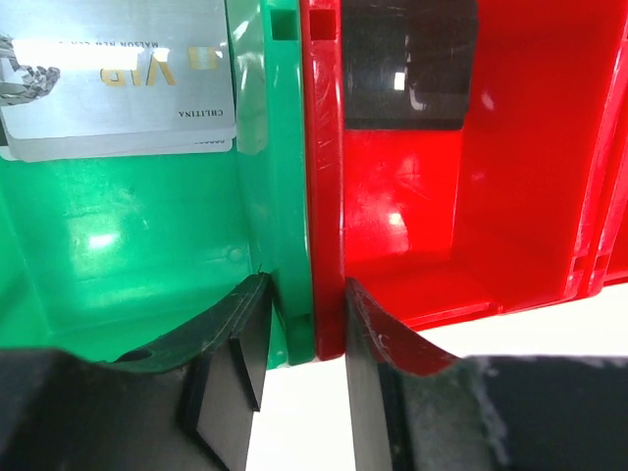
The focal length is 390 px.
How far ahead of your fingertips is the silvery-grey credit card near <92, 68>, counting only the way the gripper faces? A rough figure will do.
Depth-wise, along the approach, the silvery-grey credit card near <92, 68> lies in front of the fingers by 6 centimetres.
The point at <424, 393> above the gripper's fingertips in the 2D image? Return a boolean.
False.
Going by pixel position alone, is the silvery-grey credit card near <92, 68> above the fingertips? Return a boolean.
True.
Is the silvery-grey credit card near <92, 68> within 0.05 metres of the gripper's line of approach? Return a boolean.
False
